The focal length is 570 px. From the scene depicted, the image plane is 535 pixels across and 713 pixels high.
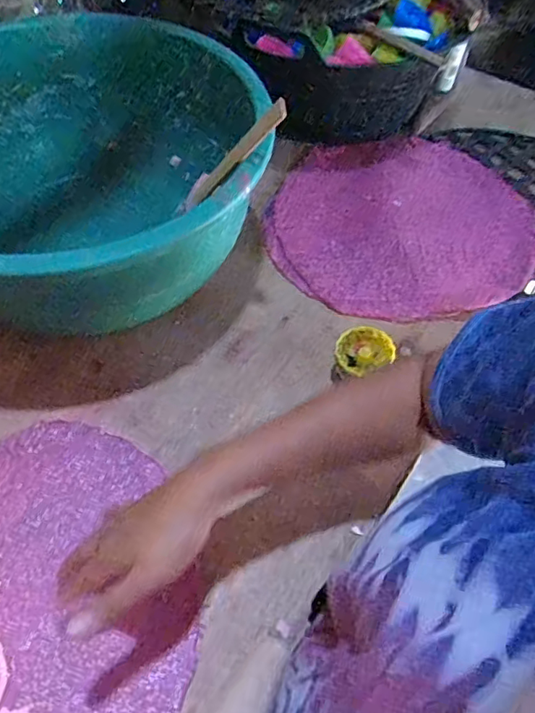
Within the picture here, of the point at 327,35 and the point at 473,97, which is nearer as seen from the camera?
the point at 327,35

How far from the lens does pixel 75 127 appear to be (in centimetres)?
78.1

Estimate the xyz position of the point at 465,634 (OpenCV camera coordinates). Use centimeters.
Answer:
(9.3, 13.0, 26.7)

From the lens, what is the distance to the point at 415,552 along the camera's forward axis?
0.321m

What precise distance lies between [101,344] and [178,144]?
0.315 metres

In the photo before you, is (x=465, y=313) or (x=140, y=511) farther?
(x=465, y=313)

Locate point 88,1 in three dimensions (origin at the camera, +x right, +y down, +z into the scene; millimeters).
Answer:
(-287, -570, 895)

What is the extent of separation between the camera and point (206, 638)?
1.601 ft

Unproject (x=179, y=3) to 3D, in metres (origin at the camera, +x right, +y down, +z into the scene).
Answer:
(-0.142, -0.573, 0.901)

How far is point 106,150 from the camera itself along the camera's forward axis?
799 millimetres

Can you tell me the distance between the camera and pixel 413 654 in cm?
28.5

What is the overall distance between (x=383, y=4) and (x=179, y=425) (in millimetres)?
654

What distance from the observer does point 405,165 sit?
0.832 m

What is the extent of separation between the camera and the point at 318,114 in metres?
0.872

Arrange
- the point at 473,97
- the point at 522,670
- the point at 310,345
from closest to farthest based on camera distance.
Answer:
1. the point at 522,670
2. the point at 310,345
3. the point at 473,97

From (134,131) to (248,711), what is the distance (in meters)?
0.712

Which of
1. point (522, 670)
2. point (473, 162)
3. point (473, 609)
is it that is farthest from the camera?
point (473, 162)

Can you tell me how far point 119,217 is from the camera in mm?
801

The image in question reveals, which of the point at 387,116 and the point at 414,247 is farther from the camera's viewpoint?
the point at 387,116

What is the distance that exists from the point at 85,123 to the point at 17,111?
86 mm

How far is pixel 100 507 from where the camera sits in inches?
21.78

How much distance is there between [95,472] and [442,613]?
38.7 centimetres

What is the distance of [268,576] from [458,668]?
0.279 m
